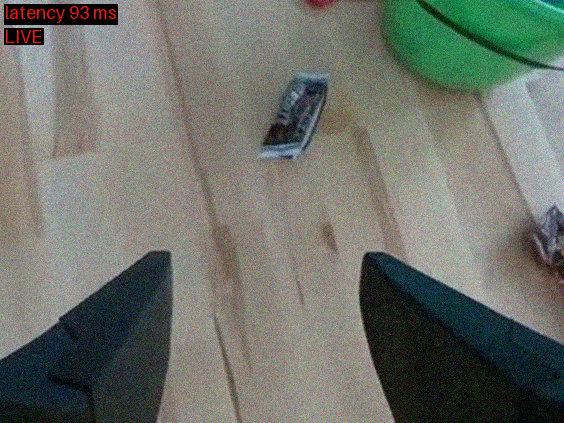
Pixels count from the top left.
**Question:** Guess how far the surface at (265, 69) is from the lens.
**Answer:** 37.4 cm.

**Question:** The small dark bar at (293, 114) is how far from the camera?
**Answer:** 35.2 cm.

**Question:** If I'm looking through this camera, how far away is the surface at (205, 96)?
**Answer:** 36.0 cm.

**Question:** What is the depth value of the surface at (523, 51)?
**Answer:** 30.4 cm.

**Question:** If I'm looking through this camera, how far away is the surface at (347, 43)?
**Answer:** 39.3 cm.

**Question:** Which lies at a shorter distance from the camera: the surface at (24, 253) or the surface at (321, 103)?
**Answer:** The surface at (24, 253).

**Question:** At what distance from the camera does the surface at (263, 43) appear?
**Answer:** 37.9 cm.

